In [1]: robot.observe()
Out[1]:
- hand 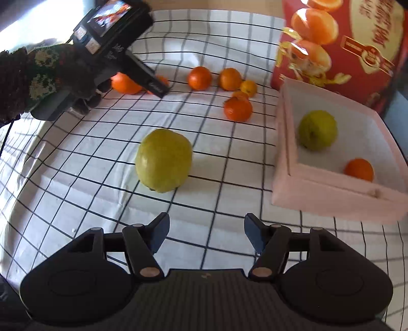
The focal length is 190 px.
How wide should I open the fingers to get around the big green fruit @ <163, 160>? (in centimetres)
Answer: 5.7 cm
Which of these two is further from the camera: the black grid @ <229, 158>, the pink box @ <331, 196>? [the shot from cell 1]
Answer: the black grid
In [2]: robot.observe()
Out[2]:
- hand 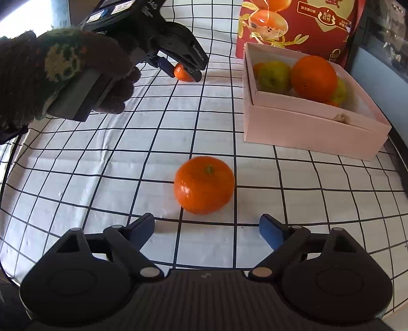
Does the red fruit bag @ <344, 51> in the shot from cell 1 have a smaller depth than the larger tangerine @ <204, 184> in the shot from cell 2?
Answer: no
